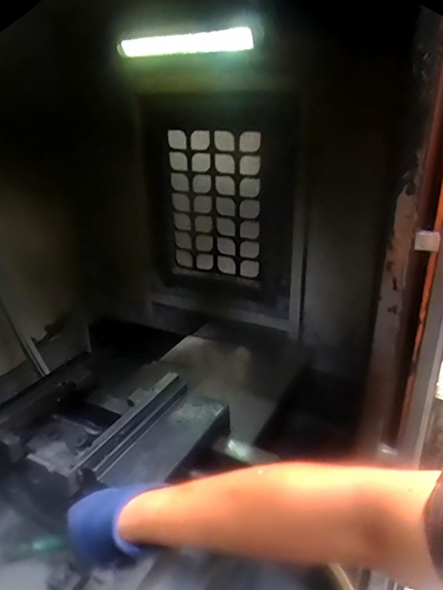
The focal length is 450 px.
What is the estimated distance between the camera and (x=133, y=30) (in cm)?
158.5

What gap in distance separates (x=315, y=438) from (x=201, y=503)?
56.18 inches

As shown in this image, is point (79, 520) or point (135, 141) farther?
point (135, 141)

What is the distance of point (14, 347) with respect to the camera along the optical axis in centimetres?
169.3

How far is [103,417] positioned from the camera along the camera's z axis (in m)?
1.08

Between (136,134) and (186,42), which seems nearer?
(186,42)

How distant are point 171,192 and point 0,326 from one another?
83.8 cm

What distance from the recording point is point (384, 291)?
0.66 m

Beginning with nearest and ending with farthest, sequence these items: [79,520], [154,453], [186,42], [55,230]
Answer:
[79,520] → [154,453] → [186,42] → [55,230]

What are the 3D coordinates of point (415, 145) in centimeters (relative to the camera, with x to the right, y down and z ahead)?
(24.8, -19.1, 58.3)

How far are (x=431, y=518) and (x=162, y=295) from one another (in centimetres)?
184.3

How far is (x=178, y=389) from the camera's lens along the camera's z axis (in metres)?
1.01

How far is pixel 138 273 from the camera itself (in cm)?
209.3

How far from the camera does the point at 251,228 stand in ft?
5.78

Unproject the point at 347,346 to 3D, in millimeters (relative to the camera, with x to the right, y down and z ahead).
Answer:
(449, 185, 1615)

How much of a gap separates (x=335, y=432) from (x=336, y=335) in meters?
0.37

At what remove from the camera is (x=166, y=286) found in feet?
6.72

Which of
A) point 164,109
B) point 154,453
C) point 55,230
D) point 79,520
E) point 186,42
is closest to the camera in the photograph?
point 79,520

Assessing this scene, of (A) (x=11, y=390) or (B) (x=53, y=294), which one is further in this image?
(B) (x=53, y=294)

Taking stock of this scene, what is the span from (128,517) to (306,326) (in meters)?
1.38

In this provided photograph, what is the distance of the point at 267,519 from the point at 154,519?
0.11 meters

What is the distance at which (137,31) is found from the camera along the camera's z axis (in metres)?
1.59

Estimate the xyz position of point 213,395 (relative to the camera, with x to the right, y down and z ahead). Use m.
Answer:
(-0.024, 0.316, 1.429)
